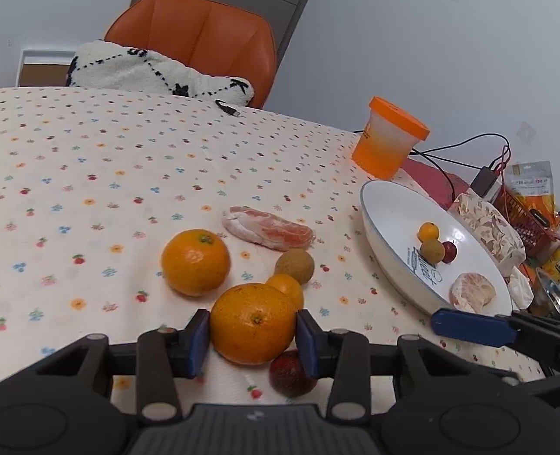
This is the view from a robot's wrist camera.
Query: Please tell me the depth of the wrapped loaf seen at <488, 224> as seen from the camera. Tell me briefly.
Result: Looking through the camera, the wrapped loaf seen at <488, 224> is about 42.4 cm away.
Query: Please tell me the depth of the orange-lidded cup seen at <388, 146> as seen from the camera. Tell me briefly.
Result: Looking through the camera, the orange-lidded cup seen at <388, 146> is about 45.3 cm away.
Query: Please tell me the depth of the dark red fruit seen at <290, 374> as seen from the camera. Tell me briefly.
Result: Looking through the camera, the dark red fruit seen at <290, 374> is about 14.6 cm away.
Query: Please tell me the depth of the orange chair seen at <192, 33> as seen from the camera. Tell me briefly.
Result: Looking through the camera, the orange chair seen at <192, 33> is about 76.5 cm away.
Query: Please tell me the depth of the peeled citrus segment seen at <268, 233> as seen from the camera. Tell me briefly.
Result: Looking through the camera, the peeled citrus segment seen at <268, 233> is about 23.1 cm away.
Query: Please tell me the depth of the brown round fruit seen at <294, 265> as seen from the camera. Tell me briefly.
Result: Looking through the camera, the brown round fruit seen at <294, 265> is about 20.9 cm away.
